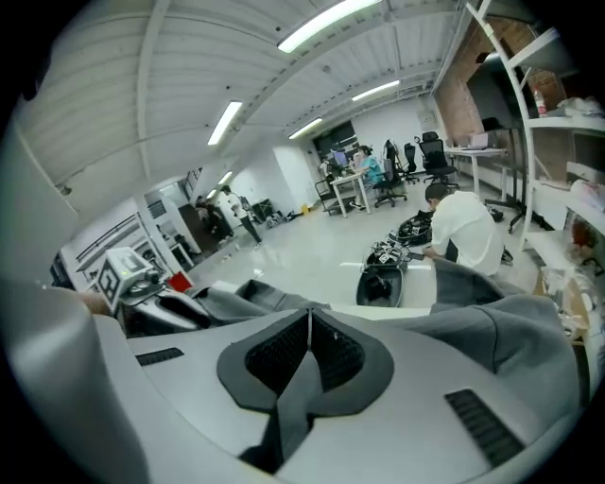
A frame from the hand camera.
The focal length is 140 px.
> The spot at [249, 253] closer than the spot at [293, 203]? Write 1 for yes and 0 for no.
1
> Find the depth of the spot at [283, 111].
Around 2.87 m.
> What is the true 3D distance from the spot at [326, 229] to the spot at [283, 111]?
Best guess: 3.24 m.
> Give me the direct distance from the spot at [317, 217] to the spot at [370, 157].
Estimated: 1.92 m.
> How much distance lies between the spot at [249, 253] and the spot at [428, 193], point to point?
Somewhere around 3.42 m.
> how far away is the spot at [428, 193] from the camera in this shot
0.87 m, roughly.
